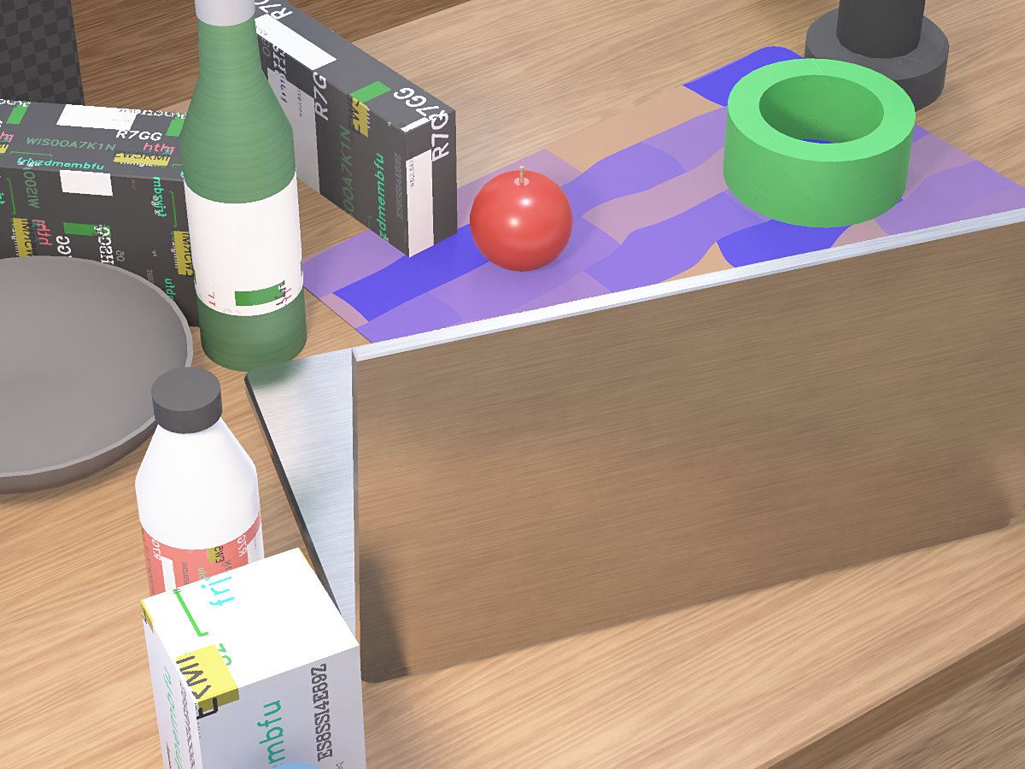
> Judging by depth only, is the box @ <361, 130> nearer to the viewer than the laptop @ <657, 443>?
no
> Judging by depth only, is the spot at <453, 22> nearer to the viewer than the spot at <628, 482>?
no
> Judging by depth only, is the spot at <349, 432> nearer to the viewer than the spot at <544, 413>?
no
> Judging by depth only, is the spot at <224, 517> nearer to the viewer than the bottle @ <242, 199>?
yes
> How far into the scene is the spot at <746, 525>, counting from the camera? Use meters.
1.121
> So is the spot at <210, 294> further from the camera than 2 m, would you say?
no
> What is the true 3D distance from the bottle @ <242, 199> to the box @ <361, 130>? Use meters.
0.153
